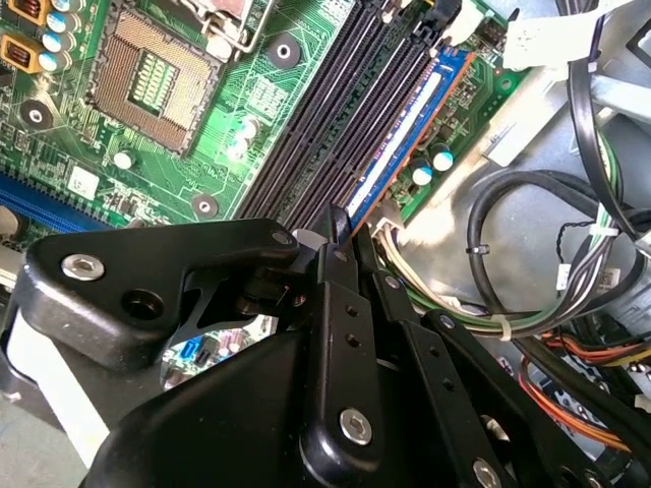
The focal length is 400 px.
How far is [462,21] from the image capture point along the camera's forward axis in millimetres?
126

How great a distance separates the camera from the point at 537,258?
0.20 m

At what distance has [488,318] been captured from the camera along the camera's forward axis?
14.8cm

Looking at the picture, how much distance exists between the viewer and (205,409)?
0.200 ft

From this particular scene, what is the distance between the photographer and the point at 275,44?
14.6 centimetres

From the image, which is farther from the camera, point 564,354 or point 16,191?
point 564,354

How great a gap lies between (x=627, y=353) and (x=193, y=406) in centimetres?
16.6

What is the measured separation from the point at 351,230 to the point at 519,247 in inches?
4.15

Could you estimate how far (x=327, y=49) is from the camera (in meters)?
0.14

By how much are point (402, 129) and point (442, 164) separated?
0.092ft

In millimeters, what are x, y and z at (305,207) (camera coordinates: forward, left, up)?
(176, 8, 15)

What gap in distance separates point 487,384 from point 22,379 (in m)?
0.10

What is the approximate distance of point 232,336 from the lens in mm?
217

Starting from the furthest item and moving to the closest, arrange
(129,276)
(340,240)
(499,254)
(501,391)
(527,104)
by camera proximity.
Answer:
1. (499,254)
2. (527,104)
3. (340,240)
4. (501,391)
5. (129,276)

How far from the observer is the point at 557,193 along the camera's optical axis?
179 millimetres

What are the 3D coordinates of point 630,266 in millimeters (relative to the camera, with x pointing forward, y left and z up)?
(185, -142, -11)

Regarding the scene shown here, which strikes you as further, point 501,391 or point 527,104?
point 527,104
